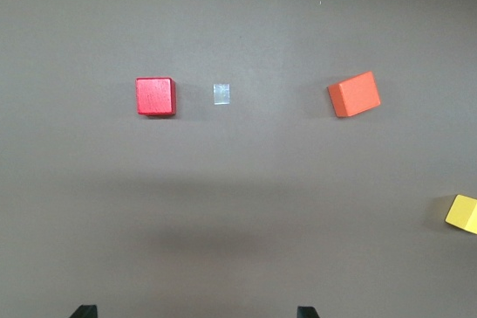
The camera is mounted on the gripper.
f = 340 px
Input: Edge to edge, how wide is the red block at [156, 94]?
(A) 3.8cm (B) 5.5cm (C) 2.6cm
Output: (B) 5.5cm
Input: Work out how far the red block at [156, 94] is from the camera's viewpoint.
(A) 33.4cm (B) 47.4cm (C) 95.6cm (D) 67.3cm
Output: (B) 47.4cm
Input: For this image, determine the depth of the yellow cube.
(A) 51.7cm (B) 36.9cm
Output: (A) 51.7cm
